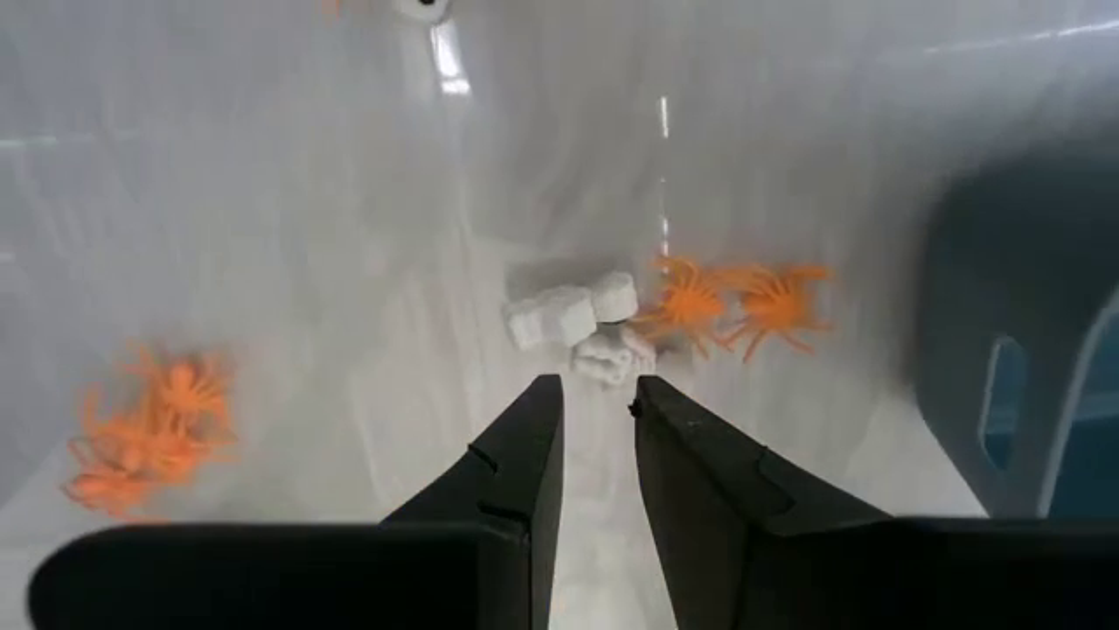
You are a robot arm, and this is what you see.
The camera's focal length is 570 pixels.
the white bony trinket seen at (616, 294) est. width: 12mm
